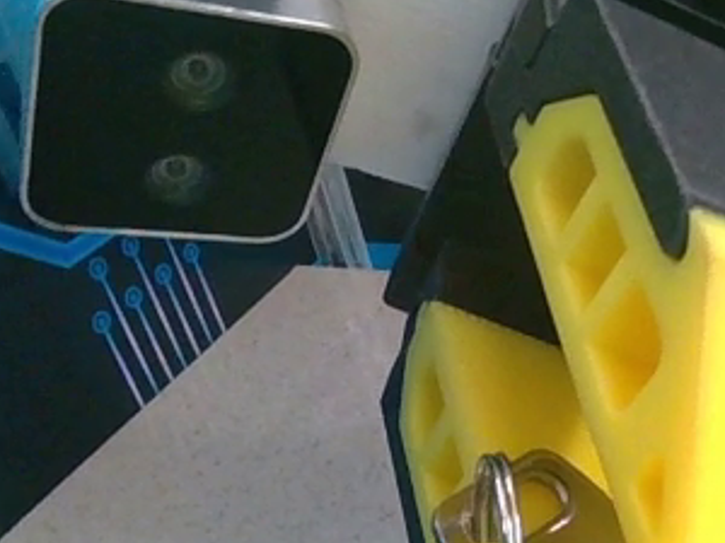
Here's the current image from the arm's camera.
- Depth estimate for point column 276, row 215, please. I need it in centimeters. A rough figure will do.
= 15
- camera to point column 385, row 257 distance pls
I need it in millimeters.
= 994
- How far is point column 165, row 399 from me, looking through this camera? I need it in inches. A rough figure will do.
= 32
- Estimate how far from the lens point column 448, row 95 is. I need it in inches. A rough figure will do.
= 6
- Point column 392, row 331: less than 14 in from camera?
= no
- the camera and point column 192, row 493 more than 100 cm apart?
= no
